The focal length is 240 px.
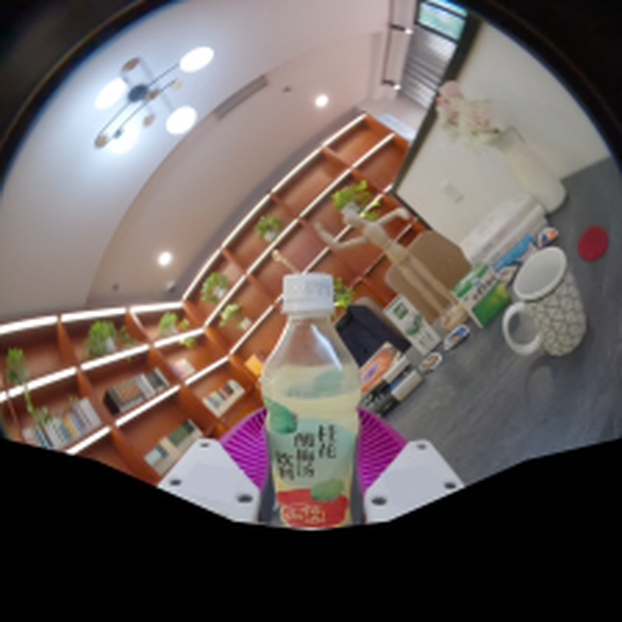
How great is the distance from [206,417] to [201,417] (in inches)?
2.36

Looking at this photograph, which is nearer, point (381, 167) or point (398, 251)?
point (398, 251)

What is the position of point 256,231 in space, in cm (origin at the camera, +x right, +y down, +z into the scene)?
(-61.6, -86.0, 254.2)

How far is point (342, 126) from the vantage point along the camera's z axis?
221.5 centimetres

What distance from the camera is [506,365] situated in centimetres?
22.3

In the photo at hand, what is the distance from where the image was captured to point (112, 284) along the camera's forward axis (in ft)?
5.541

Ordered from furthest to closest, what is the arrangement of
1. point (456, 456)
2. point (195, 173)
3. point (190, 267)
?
point (190, 267)
point (195, 173)
point (456, 456)

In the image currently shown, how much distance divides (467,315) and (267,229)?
231.2 centimetres

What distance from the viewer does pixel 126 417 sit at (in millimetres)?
1057

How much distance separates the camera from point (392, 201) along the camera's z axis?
2204mm

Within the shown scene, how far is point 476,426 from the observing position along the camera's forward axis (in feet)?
0.648

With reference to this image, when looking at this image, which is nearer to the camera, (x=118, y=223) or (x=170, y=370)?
(x=118, y=223)

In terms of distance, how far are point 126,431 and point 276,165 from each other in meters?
2.842

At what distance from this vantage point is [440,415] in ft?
0.906

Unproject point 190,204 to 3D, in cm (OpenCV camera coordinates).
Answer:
(-110.8, -95.6, 184.4)

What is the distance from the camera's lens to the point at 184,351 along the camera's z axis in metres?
2.365

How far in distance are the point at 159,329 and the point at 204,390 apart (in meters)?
0.843

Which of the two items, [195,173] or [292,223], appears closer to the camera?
[195,173]

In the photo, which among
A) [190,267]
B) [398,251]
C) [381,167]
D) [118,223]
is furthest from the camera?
[190,267]

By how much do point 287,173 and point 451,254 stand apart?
2048 millimetres

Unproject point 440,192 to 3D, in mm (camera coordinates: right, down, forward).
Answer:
(581, -532, 899)

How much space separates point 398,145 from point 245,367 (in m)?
3.123

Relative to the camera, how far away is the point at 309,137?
2.222 m
